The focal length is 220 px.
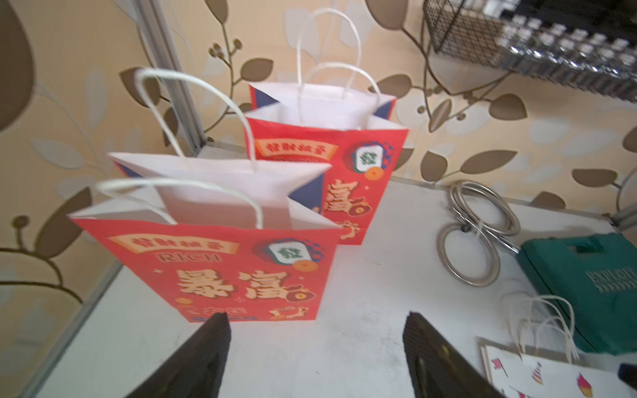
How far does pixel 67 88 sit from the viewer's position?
1.038 feet

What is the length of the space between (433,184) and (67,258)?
769mm

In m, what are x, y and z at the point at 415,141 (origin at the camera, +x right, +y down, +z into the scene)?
(0.236, -0.129, 0.536)

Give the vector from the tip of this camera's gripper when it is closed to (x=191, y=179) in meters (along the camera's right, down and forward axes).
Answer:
(-0.119, -0.067, 0.113)

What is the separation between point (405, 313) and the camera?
0.403m

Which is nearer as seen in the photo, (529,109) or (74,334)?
(74,334)

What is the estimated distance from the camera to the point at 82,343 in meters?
0.337

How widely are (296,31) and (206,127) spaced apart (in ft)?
1.104

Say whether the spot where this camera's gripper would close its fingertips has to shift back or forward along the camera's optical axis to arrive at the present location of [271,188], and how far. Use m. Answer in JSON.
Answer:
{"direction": "forward", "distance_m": 0.129}

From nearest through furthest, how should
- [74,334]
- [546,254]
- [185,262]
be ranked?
1. [185,262]
2. [74,334]
3. [546,254]

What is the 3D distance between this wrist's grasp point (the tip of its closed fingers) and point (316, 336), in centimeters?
32.0

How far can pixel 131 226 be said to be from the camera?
0.174 m

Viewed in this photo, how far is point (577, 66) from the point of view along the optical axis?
25.4 centimetres

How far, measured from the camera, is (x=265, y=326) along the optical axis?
372mm

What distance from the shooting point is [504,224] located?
53.6 centimetres

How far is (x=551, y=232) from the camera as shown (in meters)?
0.547

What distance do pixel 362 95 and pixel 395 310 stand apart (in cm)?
34.8

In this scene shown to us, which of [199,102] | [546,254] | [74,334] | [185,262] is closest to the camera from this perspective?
[185,262]

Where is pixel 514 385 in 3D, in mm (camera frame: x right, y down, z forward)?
(300, 267, 338)

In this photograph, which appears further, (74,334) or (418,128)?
(418,128)

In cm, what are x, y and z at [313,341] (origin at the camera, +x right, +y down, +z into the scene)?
(-0.6, 22.0, 36.5)

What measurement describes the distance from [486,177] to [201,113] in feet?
2.475

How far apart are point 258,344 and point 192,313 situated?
11.1 cm

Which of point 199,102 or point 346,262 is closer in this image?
point 346,262

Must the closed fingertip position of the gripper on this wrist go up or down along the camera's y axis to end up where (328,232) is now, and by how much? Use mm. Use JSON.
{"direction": "up", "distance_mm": 25}

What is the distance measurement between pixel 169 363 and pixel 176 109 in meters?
0.608

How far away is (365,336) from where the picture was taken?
1.233 ft
